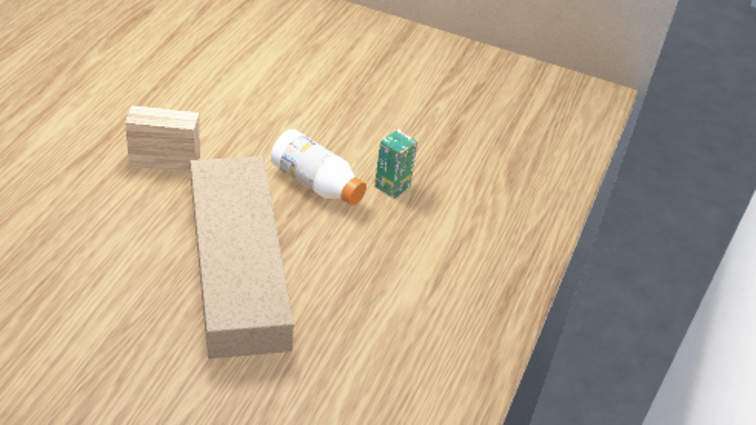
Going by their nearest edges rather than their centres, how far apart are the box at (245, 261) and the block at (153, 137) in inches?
0.9

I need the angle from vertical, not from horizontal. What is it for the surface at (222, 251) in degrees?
90

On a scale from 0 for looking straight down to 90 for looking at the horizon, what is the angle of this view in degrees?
47

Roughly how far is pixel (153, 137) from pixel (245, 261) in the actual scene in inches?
8.5

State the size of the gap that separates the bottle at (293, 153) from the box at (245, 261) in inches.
0.7

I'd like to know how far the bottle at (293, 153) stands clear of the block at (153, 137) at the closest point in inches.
3.4

